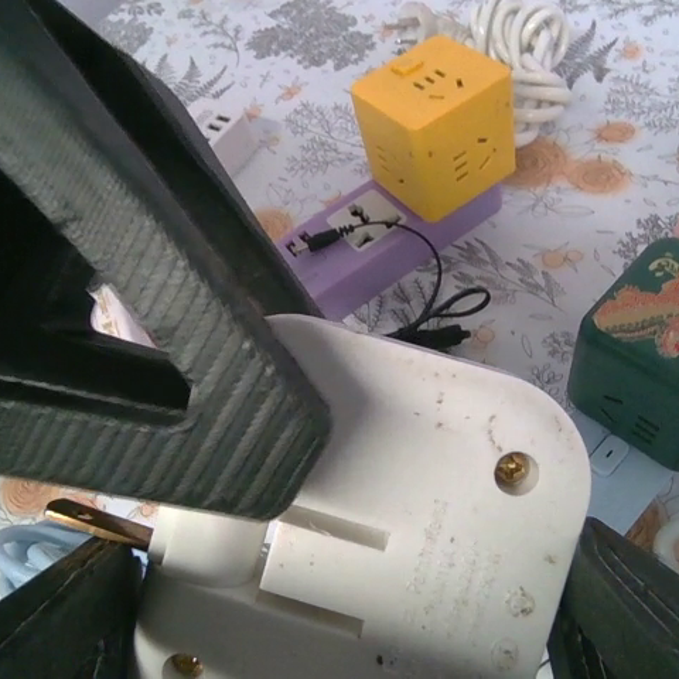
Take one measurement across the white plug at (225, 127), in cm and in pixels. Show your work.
Real size ≈ 5.3 cm
Endpoints: (208, 99), (247, 163)
Size in pixels = √((247 − 208)² + (163 − 99)²) = 75 px
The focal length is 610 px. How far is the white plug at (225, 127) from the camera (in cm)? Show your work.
Distance from the camera = focal length × real size ÷ size in pixels = 610 × 5.3 ÷ 75 = 43.1 cm
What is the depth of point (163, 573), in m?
0.083
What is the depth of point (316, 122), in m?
0.439
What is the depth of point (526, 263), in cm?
33.3
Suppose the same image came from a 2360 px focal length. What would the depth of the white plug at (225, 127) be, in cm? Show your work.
Distance from the camera = focal length × real size ÷ size in pixels = 2360 × 5.3 ÷ 75 = 166.8 cm
